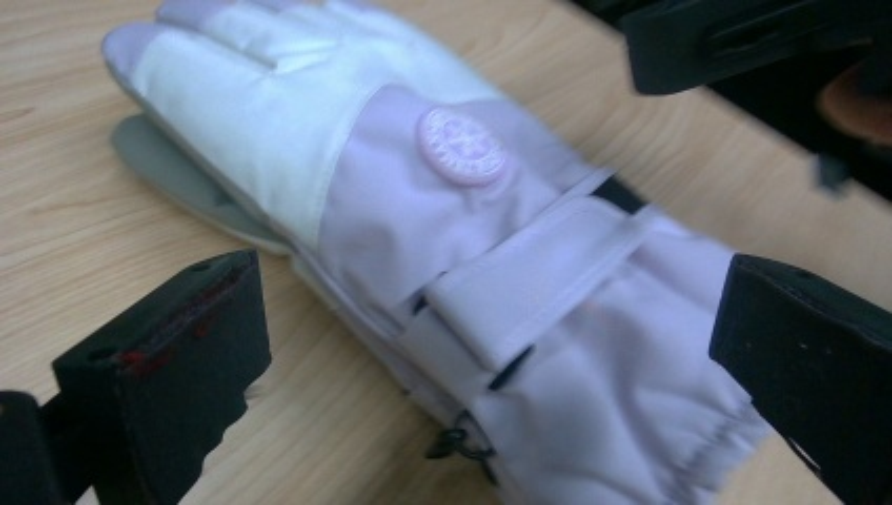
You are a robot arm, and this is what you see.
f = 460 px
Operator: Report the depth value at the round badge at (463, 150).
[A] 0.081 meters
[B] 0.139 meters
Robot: B
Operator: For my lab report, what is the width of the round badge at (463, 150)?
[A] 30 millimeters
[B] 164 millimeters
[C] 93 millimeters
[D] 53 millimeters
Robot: A
